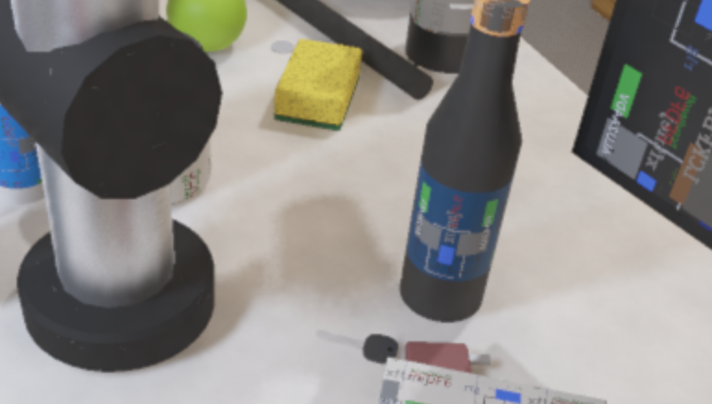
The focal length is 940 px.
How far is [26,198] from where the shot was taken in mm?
706

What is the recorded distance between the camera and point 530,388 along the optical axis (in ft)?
1.676

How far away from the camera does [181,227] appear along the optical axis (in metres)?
0.652

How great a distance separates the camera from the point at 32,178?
2.291 feet

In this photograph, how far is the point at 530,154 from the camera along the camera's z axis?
2.682ft

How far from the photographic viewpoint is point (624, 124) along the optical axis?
57.4 centimetres

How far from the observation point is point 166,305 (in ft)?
1.946

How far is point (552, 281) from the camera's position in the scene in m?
0.695
